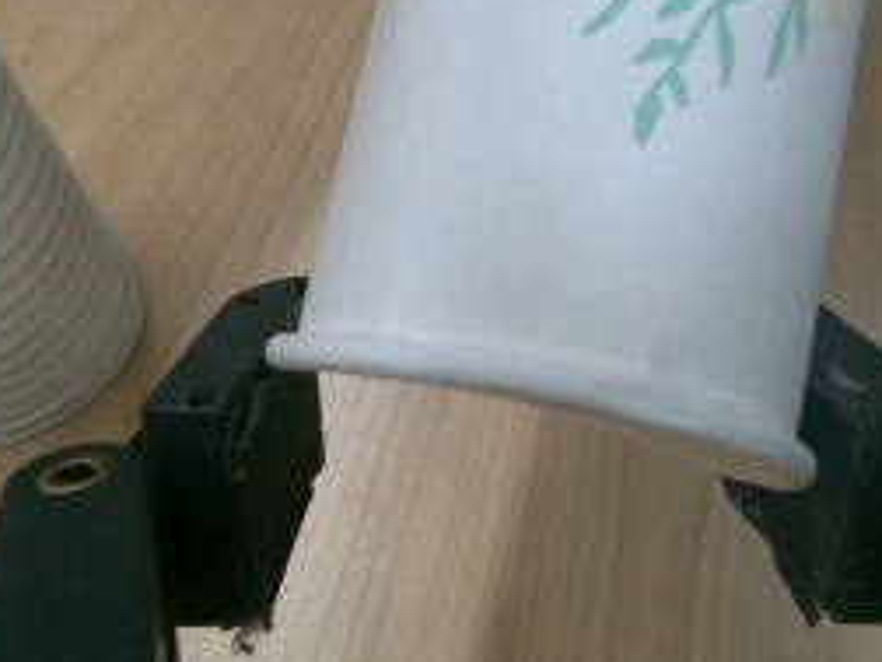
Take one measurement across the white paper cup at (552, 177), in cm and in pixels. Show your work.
True size: about 5.0 cm
Endpoints: (344, 154), (831, 208)
Size in pixels = sqrt((831 - 344)^2 + (208 - 154)^2) = 490 px
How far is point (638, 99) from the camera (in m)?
0.07
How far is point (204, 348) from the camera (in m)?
0.09
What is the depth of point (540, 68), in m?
0.07
